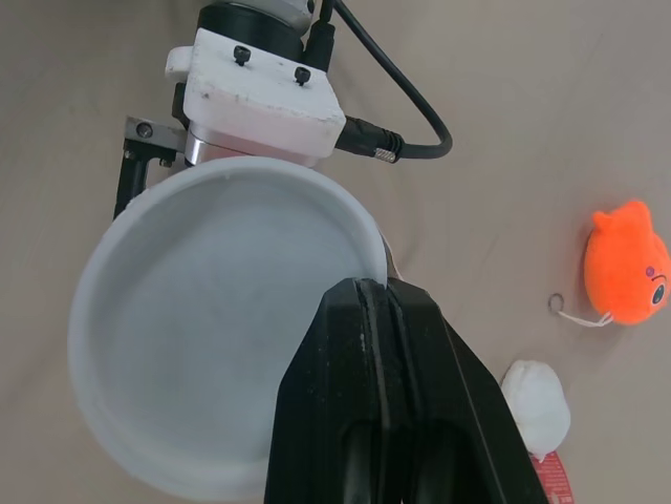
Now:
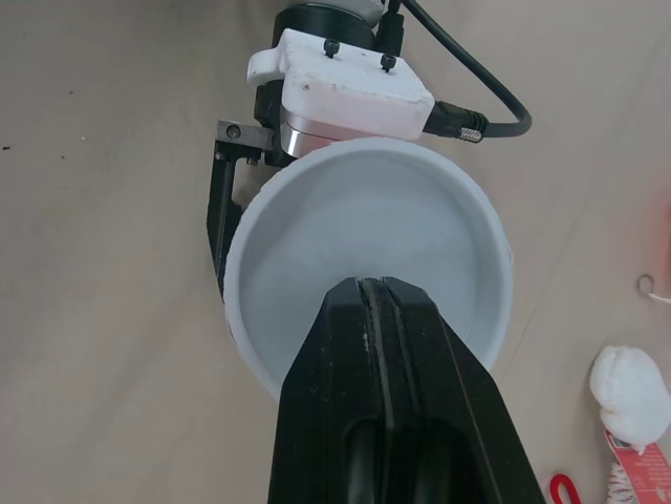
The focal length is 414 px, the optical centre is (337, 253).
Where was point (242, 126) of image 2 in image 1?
[155, 125]
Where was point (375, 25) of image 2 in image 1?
[305, 33]
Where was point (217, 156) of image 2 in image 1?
[126, 155]
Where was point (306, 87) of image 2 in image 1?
[206, 96]
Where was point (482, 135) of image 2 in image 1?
[398, 157]
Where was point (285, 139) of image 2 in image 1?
[189, 146]
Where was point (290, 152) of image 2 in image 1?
[193, 161]
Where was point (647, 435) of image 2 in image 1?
[547, 444]
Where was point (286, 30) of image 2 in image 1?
[200, 30]
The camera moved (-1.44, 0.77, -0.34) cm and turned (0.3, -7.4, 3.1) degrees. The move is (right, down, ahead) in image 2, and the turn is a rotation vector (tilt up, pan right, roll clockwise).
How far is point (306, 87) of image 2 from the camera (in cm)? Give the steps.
Match in image 1: (206, 96)
Lens distortion: small
With the camera's turn undone = (206, 96) rotated by (-0.3, 7.4, -3.1) degrees = (255, 109)
Disparity in x = 255 - 306 = -51 px
Pixels from centre = 255 - 337 = -82 px
Depth = (focal length * move right - pixels from centre * move ahead) / disparity = (414 * (-1.44) - (-82) * (-0.34)) / (-51) = (-596.16 - 27.88) / (-51) = -624.04 / (-51) = 12.2 cm
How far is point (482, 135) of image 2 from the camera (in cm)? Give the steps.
Match in image 1: (398, 157)
Lens distortion: small
With the camera's turn undone = (398, 157) rotated by (-0.3, 7.4, -3.1) degrees = (448, 152)
Disparity in x = 448 - 482 = -34 px
Pixels from centre = 448 - 337 = 111 px
Depth = (focal length * move right - pixels from centre * move ahead) / disparity = (414 * (-1.44) - 111 * (-0.34)) / (-34) = (-596.16 - (-37.74)) / (-34) = -558.42 / (-34) = 16.4 cm
